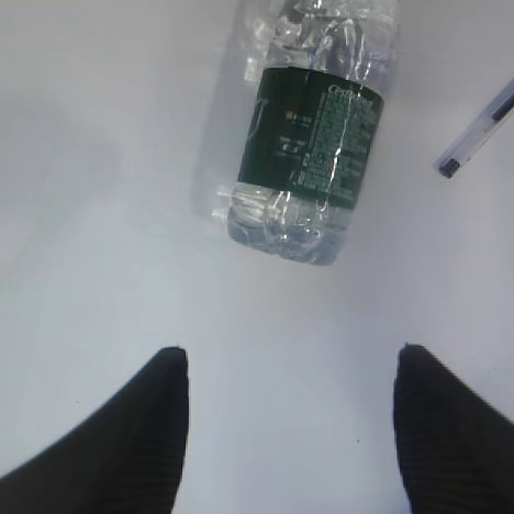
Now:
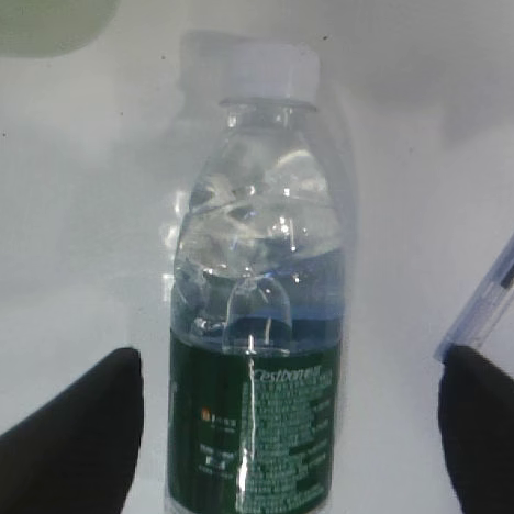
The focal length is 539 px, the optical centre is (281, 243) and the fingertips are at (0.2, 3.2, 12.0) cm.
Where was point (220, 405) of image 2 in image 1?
[301, 108]
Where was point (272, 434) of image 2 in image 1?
[334, 134]
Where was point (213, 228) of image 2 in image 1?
out of view
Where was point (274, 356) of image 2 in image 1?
[346, 79]
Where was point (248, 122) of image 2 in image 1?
out of view
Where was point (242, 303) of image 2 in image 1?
[332, 37]
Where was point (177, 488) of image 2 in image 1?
[249, 174]
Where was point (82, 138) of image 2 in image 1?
out of view
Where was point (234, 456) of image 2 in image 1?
[305, 144]
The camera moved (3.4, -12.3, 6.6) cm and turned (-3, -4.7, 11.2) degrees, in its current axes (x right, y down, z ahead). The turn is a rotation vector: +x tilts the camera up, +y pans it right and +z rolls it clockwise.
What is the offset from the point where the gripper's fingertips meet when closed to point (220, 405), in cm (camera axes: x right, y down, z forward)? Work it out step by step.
Match in image 1: (301, 108)
Lens distortion: small
Without the rotation = (301, 108) rotated by (3, 4.7, -11.2) degrees = (316, 71)
Disparity in y = 71 - 405 = -334 px
Pixels from centre = 71 - 243 = -172 px
Depth = (focal length * move down - pixels from centre * move ahead) / disparity = (539 * (-12.3) - (-172) * 6.6) / (-334) = (-6629.7 - (-1135.2)) / (-334) = -5494.5 / (-334) = 16.5 cm
Right of the camera = (x - centre x) * depth / focal length = (220 - 281) * 16.5 / 539 = -1.9 cm
Down from the camera = (y - centre y) * depth / focal length = (405 - 243) * 16.5 / 539 = 5.0 cm
From the fingertips = (right, down, depth) - fingertips = (-1.9, 5.0, 16.5) - (0.2, 3.2, 12.0) = (-2.1, 1.8, 4.5) cm
Between the fingers? no
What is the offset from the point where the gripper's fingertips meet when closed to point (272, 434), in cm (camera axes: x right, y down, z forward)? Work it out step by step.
Match in image 1: (334, 134)
Lens distortion: small
Without the rotation = (334, 134) rotated by (3, 4.7, -11.2) degrees = (354, 90)
Disparity in y = 90 - 434 = -344 px
Pixels from centre = 90 - 243 = -153 px
Depth = (focal length * move down - pixels from centre * move ahead) / disparity = (539 * (-12.3) - (-153) * 6.6) / (-344) = (-6629.7 - (-1009.8)) / (-344) = -5619.9 / (-344) = 16.3 cm
Right of the camera = (x - centre x) * depth / focal length = (272 - 281) * 16.3 / 539 = -0.3 cm
Down from the camera = (y - centre y) * depth / focal length = (434 - 243) * 16.3 / 539 = 5.8 cm
From the fingertips = (right, down, depth) - fingertips = (-0.3, 5.8, 16.3) - (0.2, 3.2, 12.0) = (-0.5, 2.6, 4.3) cm
Between the fingers? no
